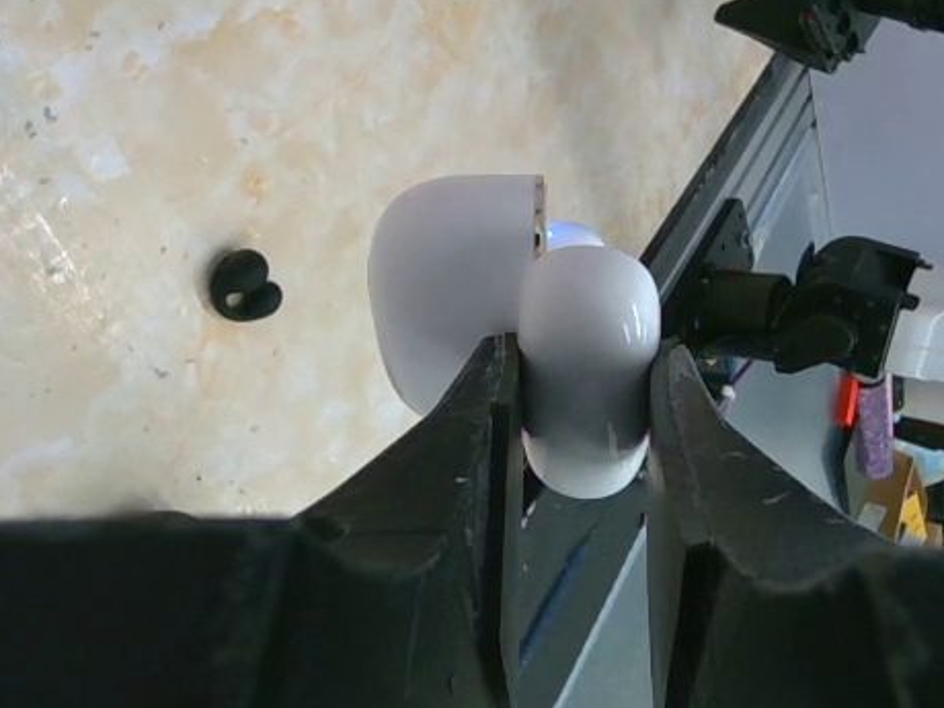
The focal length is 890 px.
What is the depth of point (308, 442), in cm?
34.6
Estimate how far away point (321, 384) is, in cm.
34.9
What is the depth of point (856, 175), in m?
0.893
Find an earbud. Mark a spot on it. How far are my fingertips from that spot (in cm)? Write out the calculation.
Where the fingertips would meet: at (582, 366), depth ≈ 14.9 cm
Earbud: at (245, 296), depth ≈ 31.2 cm
Ahead = object depth - fingertip depth = 31.2 - 14.9 = 16.3 cm
Right of the fingertips ≈ -11.9 cm
Down from the fingertips ≈ -0.3 cm
Straight-line distance = sqrt(ahead^2 + right^2 + down^2) = sqrt(16.3^2 + (-11.9)^2 + (-0.3)^2) = 20.2 cm
